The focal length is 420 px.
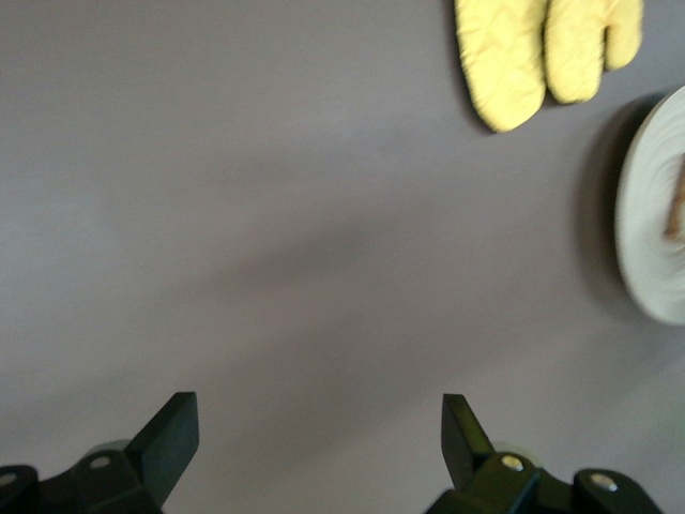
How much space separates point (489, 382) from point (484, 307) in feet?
0.29

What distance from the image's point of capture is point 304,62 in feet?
1.13

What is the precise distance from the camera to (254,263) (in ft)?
1.14

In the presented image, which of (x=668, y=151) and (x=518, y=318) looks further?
(x=668, y=151)

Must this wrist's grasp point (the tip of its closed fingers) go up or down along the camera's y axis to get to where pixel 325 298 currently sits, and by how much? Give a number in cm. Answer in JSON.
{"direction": "up", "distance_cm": 2.9}

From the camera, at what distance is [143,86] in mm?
302

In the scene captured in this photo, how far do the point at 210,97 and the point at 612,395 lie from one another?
0.61 metres

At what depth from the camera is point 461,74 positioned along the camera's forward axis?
0.41 meters

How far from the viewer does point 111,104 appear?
0.29m

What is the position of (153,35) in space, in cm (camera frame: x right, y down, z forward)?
(-14.0, -16.5, 30.0)

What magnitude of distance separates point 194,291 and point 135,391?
0.293 feet

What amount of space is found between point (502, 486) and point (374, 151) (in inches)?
12.68

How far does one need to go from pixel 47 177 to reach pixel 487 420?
0.48m

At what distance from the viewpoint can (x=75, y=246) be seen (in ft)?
0.97

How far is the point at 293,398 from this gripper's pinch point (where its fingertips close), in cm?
22.5

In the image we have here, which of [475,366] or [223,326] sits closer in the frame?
[223,326]

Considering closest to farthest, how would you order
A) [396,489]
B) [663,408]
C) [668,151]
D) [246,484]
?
[246,484]
[396,489]
[668,151]
[663,408]

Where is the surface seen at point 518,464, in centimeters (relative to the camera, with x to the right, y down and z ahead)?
(4.3, 5.1, 10.4)

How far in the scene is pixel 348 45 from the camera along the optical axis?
0.36m

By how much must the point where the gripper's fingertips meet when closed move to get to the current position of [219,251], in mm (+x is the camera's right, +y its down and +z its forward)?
(-92, -71, 172)

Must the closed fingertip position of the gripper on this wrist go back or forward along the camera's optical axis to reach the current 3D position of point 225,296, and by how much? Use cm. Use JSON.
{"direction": "forward", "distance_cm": 17.8}

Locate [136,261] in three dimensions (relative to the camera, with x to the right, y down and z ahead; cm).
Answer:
(-15.9, 0.0, 31.3)

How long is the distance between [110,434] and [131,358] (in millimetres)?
62

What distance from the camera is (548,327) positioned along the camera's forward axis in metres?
0.49

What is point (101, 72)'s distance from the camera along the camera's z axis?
0.29 meters

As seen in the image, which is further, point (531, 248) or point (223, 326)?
point (531, 248)

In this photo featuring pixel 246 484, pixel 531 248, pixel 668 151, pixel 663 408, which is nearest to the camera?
pixel 246 484
